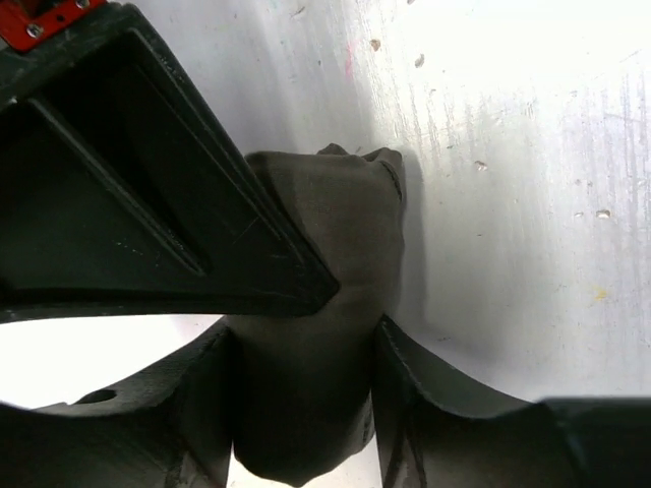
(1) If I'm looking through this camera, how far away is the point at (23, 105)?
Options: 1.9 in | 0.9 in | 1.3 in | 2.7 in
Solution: 2.7 in
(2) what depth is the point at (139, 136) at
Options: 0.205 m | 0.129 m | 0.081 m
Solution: 0.081 m
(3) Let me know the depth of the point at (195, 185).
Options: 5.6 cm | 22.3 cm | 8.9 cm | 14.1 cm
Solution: 8.9 cm
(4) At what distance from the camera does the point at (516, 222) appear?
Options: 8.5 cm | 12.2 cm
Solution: 12.2 cm
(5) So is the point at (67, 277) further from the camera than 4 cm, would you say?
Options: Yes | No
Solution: Yes
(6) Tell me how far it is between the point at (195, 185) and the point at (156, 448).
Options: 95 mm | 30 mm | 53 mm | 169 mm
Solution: 53 mm
